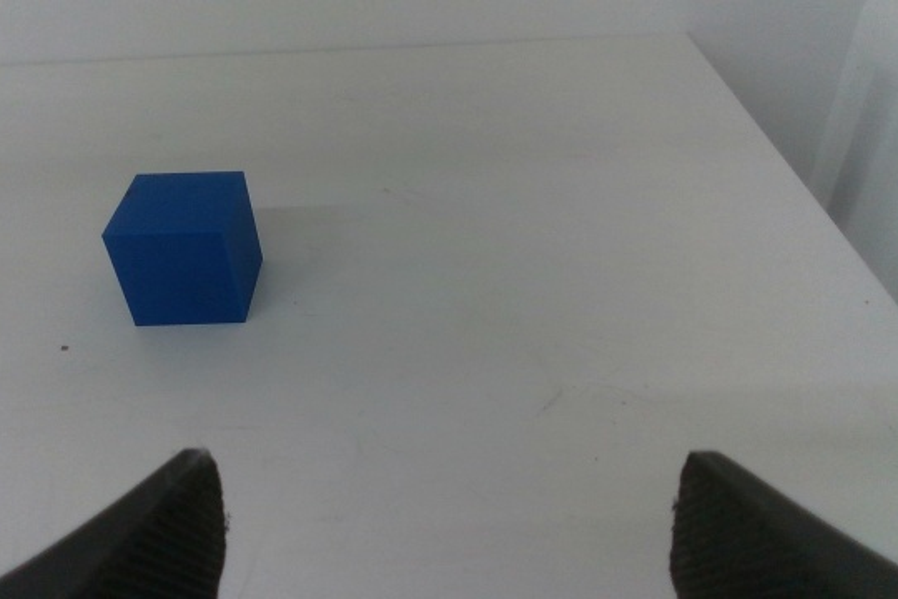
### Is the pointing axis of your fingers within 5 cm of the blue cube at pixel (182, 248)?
no

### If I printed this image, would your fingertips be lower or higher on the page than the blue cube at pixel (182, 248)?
lower

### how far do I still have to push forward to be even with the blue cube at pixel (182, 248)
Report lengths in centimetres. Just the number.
20.8

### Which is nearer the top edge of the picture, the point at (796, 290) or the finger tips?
the point at (796, 290)

